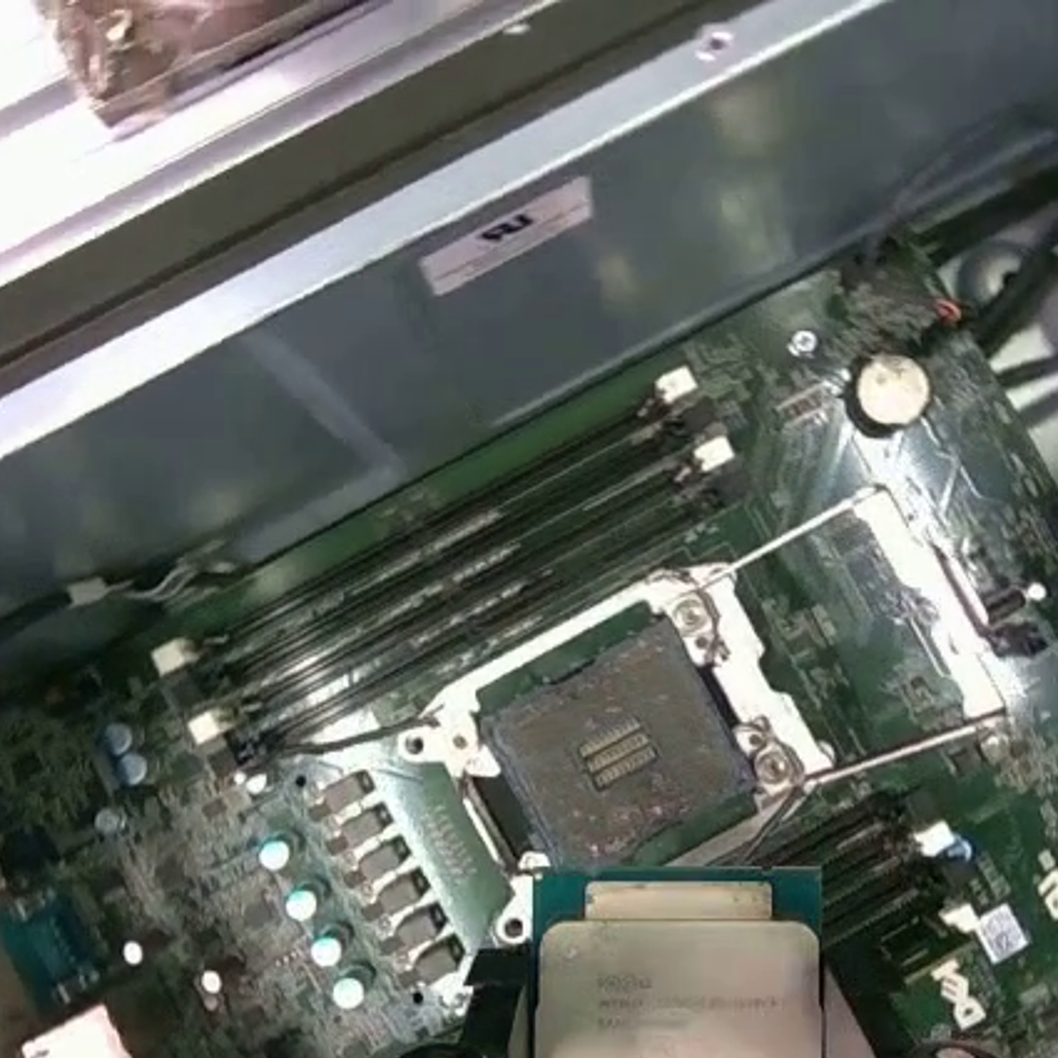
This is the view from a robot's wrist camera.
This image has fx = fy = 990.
<question>Going from the top of the image toward the bottom, which do you get to later: the cpu or the coin battery at 889,387?</question>
<answer>the cpu</answer>
<question>Which direction, right or left, in the image should the coin battery at 889,387 be carried to place it onto the cpu?</question>
<answer>left</answer>
<question>Suppose the coin battery at 889,387 and the socket swapped spots. In the image, which side of the coin battery at 889,387 would the socket then be on: left or right?</question>
<answer>right</answer>
